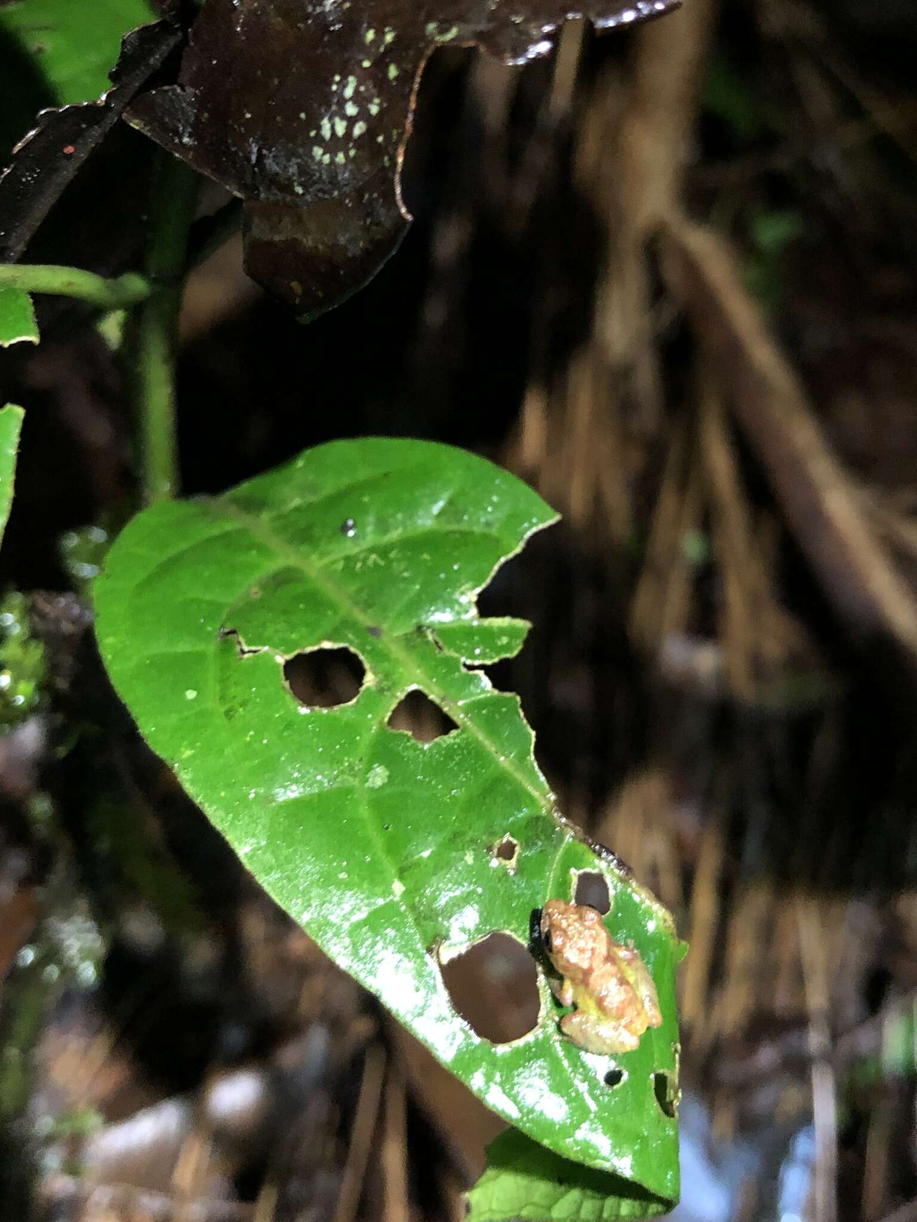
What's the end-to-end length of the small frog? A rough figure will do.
Based on the photo, the length of the small frog is estimated at 0.02 m.
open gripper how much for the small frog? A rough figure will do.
Edge to edge, the small frog spans 0.01 m.
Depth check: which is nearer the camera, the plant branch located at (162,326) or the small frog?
Comparing how far the plant branch located at (162,326) and the small frog are from the camera, the nearer is the small frog.
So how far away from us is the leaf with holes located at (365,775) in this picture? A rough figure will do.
The estimated depth of the leaf with holes located at (365,775) from the camera is 0.12 m.
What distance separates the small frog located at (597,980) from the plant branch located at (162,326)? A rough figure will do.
The distance separating the small frog located at (597,980) and the plant branch located at (162,326) is roughly 0.11 m.
